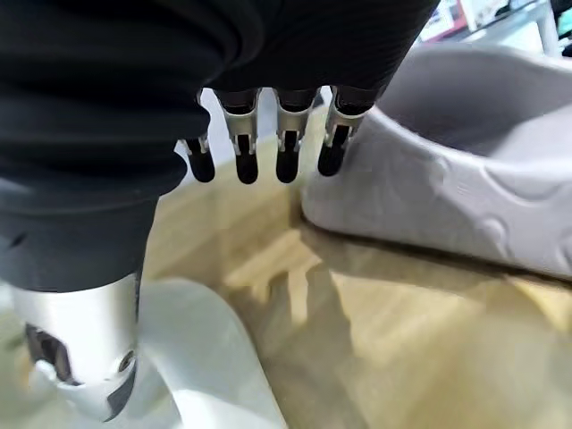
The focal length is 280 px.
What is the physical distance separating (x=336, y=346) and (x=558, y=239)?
124 millimetres

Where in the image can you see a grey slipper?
(465, 179)

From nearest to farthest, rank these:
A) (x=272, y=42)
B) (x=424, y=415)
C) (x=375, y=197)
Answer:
(x=272, y=42) < (x=424, y=415) < (x=375, y=197)

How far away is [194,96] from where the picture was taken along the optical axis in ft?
0.20

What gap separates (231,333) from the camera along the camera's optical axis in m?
0.15

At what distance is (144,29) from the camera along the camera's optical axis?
0.04 m

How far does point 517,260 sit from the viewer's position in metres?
0.16

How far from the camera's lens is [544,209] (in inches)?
5.54

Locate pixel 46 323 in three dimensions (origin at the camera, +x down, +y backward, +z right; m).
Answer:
(0.023, -0.067, -0.053)

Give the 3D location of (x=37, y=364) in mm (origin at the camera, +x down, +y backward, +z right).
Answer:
(35, -72, -60)

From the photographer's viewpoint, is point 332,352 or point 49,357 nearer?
point 49,357

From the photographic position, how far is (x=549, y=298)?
0.15 meters

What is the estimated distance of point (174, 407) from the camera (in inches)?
4.95

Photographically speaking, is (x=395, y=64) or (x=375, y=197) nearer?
(x=395, y=64)

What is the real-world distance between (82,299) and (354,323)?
0.14m

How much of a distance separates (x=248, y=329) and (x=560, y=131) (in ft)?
0.82

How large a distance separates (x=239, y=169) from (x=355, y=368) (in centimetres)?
12.0

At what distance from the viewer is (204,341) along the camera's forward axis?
144mm
